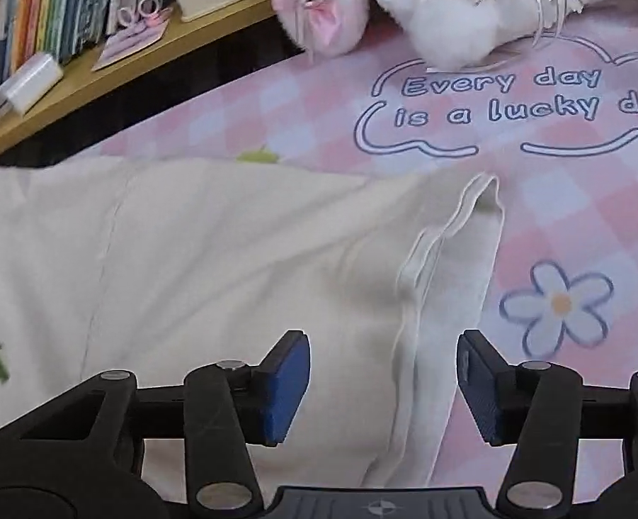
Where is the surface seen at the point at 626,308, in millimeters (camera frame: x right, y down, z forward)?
(109, 19, 166)

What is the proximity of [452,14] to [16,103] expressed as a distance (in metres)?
0.342

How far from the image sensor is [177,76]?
39.4 cm

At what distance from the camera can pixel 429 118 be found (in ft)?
0.849

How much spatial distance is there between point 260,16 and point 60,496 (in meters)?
0.345

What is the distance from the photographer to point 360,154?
262mm

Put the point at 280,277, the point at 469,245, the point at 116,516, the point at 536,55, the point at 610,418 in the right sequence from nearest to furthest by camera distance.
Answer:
the point at 116,516 < the point at 610,418 < the point at 469,245 < the point at 280,277 < the point at 536,55

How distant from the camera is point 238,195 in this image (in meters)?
0.275

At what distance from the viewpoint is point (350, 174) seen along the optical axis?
0.255 meters

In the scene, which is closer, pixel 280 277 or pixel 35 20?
pixel 280 277

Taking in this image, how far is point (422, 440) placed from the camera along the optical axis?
16.9 cm

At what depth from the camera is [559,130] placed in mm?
224

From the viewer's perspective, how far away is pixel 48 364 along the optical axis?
25.0cm

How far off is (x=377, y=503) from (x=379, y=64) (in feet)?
0.943

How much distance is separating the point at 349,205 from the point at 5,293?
9.08 inches

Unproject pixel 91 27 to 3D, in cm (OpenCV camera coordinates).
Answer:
(-19.6, -18.8, 38.5)

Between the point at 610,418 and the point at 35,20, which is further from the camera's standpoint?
the point at 35,20

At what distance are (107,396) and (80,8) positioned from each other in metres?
0.403

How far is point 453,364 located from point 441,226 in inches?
2.13

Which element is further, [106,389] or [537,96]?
[537,96]

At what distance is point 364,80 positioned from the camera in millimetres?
298

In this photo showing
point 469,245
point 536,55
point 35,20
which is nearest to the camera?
point 469,245

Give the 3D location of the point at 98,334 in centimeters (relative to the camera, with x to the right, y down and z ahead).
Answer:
(-11.2, 3.9, 25.1)
